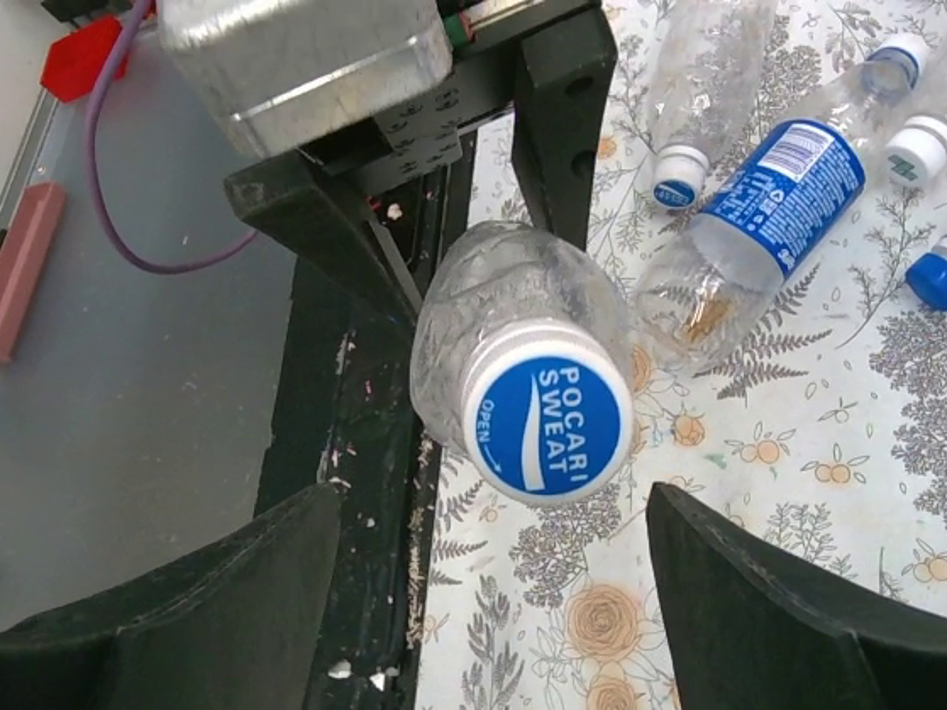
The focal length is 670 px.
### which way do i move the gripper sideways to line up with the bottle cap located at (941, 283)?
right

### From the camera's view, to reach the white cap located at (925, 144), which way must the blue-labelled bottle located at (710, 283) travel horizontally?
right

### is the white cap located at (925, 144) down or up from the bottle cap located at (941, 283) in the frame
up

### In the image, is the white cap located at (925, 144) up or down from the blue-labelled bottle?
up

